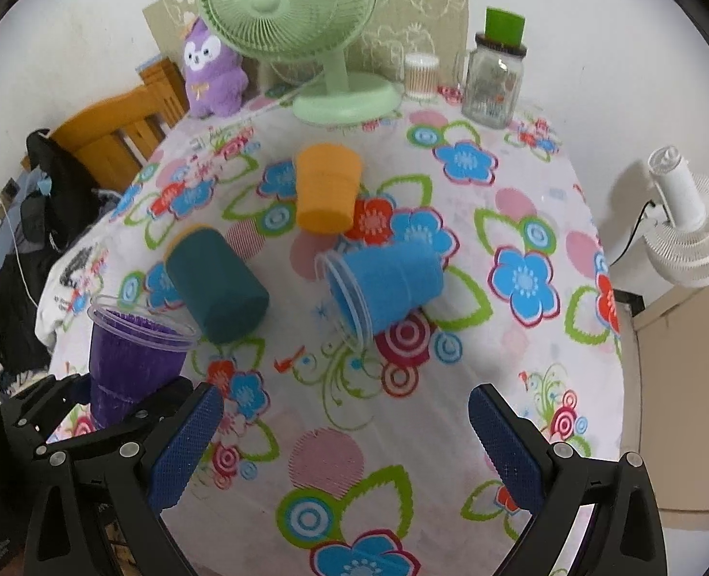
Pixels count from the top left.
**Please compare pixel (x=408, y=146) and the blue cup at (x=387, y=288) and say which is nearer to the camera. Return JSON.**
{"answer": "blue cup at (x=387, y=288)"}

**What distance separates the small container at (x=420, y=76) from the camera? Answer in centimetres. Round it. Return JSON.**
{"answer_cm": 37}

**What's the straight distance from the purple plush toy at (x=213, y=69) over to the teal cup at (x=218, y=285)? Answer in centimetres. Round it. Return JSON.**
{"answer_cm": 43}

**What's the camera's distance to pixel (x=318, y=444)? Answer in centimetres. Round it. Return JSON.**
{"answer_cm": 21}

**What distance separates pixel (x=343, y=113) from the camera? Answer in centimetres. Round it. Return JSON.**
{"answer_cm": 38}

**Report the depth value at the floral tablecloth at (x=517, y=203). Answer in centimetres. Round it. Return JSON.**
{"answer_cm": 30}

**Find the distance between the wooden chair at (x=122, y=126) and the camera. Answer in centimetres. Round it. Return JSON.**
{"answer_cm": 51}

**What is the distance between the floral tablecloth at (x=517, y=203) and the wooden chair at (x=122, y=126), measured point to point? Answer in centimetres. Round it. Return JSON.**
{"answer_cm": 88}

